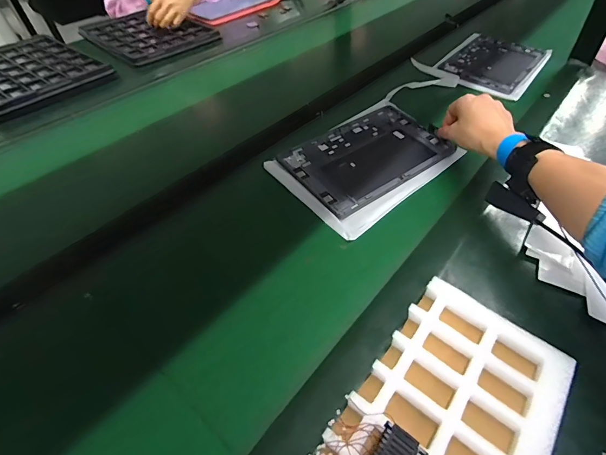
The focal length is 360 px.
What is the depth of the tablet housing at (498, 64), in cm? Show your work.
Edges: (436, 67), (547, 50)
Real size ≈ 25.9 cm
Size in the image = √((547 − 436)² + (67 − 50)²) = 112 px
Depth = focal length × real size ÷ size in the image = 360 × 25.9 ÷ 112 = 83.2 cm
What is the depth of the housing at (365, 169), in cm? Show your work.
Edges: (276, 160), (455, 146)
Real size ≈ 29.1 cm
Size in the image = √((455 − 276)² + (160 − 146)²) = 180 px
Depth = focal length × real size ÷ size in the image = 360 × 29.1 ÷ 180 = 58.2 cm
